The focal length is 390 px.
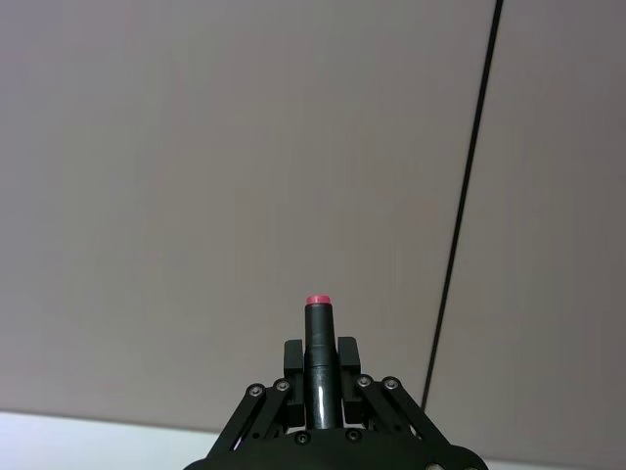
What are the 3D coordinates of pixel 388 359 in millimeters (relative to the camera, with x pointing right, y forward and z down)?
(62, 303, 98)

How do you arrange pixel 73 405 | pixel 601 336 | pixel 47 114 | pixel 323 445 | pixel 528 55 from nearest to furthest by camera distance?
1. pixel 323 445
2. pixel 528 55
3. pixel 47 114
4. pixel 601 336
5. pixel 73 405

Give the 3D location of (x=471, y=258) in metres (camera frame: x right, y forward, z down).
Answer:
(0.109, 0.259, 0.015)

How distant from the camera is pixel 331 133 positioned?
0.235m

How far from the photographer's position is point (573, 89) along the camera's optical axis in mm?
209

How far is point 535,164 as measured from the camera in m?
0.228

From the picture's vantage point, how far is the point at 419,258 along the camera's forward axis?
26.3cm

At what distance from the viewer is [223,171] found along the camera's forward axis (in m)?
0.253

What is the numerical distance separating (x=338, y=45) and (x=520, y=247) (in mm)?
171

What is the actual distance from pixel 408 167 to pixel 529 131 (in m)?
0.071

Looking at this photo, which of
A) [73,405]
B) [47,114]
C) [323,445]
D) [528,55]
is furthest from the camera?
[73,405]

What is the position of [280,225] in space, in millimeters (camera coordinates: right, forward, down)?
(-21, 265, -7)

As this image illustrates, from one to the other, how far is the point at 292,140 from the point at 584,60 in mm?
164

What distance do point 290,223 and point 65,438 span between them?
0.977 ft

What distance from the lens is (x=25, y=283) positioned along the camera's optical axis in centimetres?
31.3

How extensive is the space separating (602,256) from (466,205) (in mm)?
96

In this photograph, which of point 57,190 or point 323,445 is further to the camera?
point 57,190

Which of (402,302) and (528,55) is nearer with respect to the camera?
(528,55)

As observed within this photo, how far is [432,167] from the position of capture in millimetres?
236

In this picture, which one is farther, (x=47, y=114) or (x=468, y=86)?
(x=47, y=114)

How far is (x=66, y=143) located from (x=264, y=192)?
139mm

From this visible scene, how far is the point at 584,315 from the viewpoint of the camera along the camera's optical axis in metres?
0.266

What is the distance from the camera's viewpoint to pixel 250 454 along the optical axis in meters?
0.106
